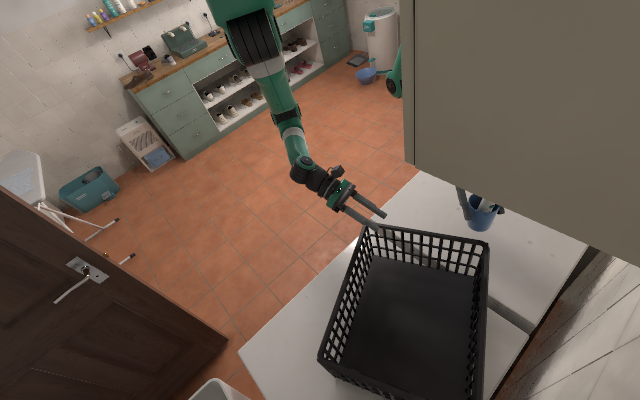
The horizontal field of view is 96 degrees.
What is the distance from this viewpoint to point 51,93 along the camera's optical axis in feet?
8.993

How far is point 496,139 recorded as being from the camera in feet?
0.883

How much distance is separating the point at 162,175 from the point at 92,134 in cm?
80.8

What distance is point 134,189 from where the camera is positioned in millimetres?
3175

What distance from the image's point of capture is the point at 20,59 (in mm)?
2519

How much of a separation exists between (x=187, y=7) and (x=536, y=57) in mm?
3874

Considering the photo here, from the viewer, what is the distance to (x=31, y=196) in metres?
1.786

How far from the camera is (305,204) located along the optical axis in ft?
7.893

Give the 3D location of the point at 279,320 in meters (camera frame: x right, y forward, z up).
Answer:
(-0.128, 0.917, -0.382)

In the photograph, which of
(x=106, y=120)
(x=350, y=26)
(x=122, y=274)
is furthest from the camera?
(x=350, y=26)

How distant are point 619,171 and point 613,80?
0.070m

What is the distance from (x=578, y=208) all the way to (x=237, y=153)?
10.356 feet

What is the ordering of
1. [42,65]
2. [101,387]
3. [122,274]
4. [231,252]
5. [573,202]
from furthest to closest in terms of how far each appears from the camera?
[42,65] > [231,252] > [101,387] > [122,274] > [573,202]

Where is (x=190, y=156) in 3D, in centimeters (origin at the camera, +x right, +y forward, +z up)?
(-147.7, 329.6, 49.6)

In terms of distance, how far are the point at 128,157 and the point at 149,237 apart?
4.424 feet

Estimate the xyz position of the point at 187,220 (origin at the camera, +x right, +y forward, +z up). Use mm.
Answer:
(-1205, 2628, -186)

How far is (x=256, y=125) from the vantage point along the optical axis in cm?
345.5

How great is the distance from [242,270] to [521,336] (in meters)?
1.764

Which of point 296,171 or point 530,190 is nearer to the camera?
point 530,190

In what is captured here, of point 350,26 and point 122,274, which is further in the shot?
point 350,26

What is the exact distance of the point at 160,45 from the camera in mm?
3125

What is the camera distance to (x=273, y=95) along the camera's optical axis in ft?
2.523
